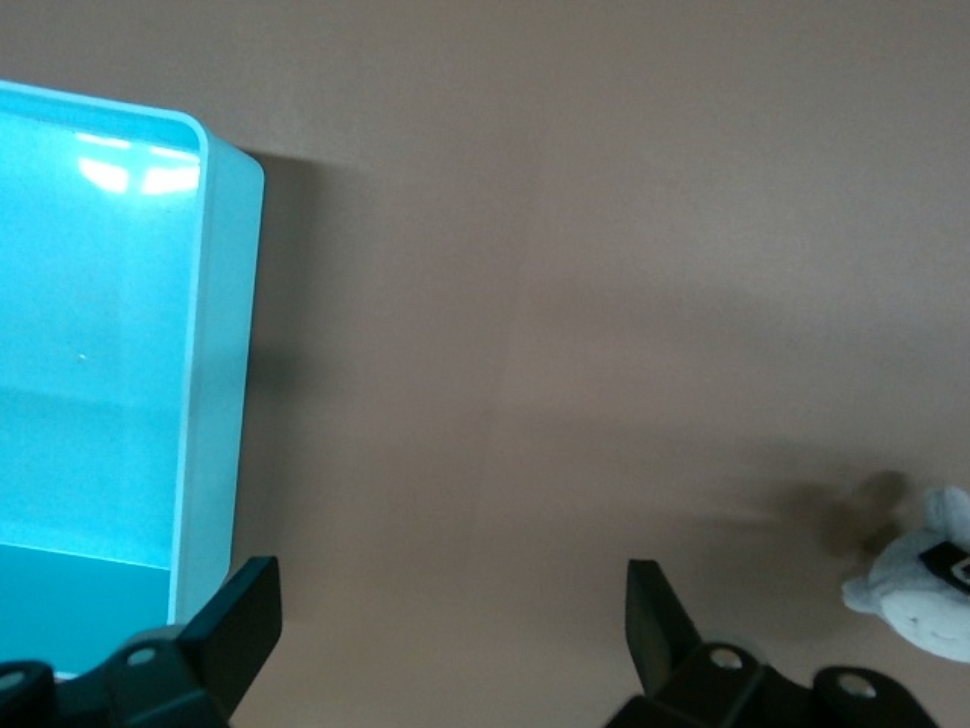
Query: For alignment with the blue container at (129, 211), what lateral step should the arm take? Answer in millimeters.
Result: Left: 223 mm
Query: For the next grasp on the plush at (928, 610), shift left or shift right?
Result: Right
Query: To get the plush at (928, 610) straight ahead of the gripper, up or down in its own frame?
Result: Down
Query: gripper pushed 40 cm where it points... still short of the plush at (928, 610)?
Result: Nope
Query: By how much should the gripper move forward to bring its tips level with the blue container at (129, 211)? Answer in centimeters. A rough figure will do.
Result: 22 cm
